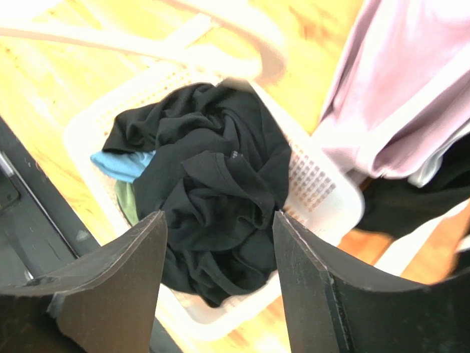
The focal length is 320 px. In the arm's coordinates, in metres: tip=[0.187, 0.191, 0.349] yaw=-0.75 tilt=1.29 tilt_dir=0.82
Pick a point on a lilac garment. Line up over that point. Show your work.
Lilac garment: at (436, 53)
Where the gripper would land: (223, 275)
Gap right in the picture ≈ 0.171 m
Gap up in the picture ≈ 0.147 m
Picture right, in the arm's axes = (cos(yaw), sin(yaw)) = (cos(-0.75), sin(-0.75)) = (0.732, -0.682)
Picture up, in the arm's axes = (-sin(yaw), cos(yaw)) = (0.682, 0.732)
Move = gap right * picture right + gap up * picture up = 0.171 * (0.732, -0.682) + 0.147 * (0.682, 0.732) = (0.225, -0.009) m
Target = tip + move = (0.187, 0.191) + (0.225, -0.009) = (0.412, 0.182) m
Distance to move = sqrt(0.225^2 + (-0.009)^2) = 0.225 m
Already lined up (within 0.02 m)? 0.225 >= 0.02, so no
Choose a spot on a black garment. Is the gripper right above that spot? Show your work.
Black garment: at (214, 178)
Where the gripper would land: (223, 275)
Gap right in the picture ≈ -0.008 m
Gap up in the picture ≈ 0.088 m
Picture right, in the arm's axes = (cos(yaw), sin(yaw)) = (cos(-0.75), sin(-0.75)) = (0.732, -0.682)
Picture up, in the arm's axes = (-sin(yaw), cos(yaw)) = (0.682, 0.732)
Move = gap right * picture right + gap up * picture up = -0.008 * (0.732, -0.682) + 0.088 * (0.682, 0.732) = (0.054, 0.070) m
Target = tip + move = (0.187, 0.191) + (0.054, 0.070) = (0.241, 0.261) m
Distance to move = sqrt(0.054^2 + 0.070^2) = 0.088 m
Lined up (within 0.02 m)? 0.088 >= 0.02, so no
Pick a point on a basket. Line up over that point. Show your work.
Basket: at (325, 203)
Where the gripper would land: (223, 275)
Gap right in the picture ≈ 0.140 m
Gap up in the picture ≈ 0.099 m
Picture right, in the arm's axes = (cos(yaw), sin(yaw)) = (cos(-0.75), sin(-0.75)) = (0.732, -0.682)
Picture up, in the arm's axes = (-sin(yaw), cos(yaw)) = (0.682, 0.732)
Move = gap right * picture right + gap up * picture up = 0.140 * (0.732, -0.682) + 0.099 * (0.682, 0.732) = (0.170, -0.023) m
Target = tip + move = (0.187, 0.191) + (0.170, -0.023) = (0.357, 0.168) m
Distance to move = sqrt(0.170^2 + (-0.023)^2) = 0.172 m
Already lined up (within 0.02 m)? 0.172 >= 0.02, so no
